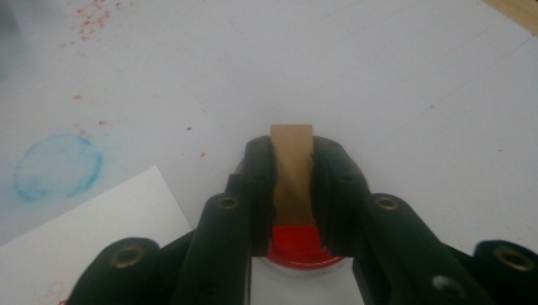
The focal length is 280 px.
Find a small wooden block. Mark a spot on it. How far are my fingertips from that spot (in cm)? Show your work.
Where the fingertips would meet: at (290, 173), depth ~ 11.2 cm
Small wooden block: at (292, 136), depth ~ 10.5 cm
Forward = object depth - fingertip depth = 10.5 - 11.2 = -0.7 cm
Right of the fingertips ~ 0.0 cm
Down from the fingertips ~ -1.5 cm
Straight-line distance = sqrt(forward**2 + right**2 + down**2) = sqrt((-0.7)**2 + 0.0**2 + (-1.5)**2) = 1.7 cm
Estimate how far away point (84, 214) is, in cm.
15.3
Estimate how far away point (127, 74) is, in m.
0.20
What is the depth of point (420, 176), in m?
0.18
